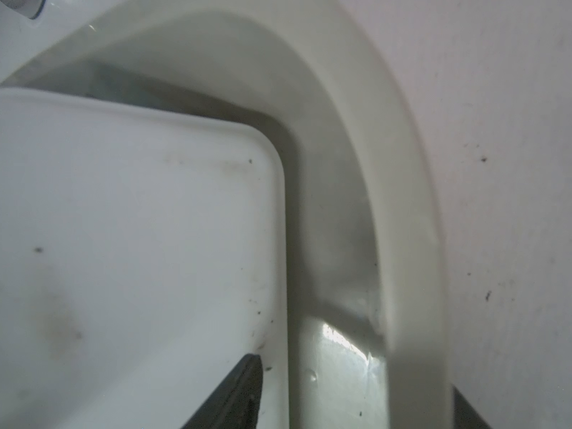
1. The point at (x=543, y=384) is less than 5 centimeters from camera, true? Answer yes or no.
No.
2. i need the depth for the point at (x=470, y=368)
7.8 centimeters.
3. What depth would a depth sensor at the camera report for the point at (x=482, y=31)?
7.6 centimeters.
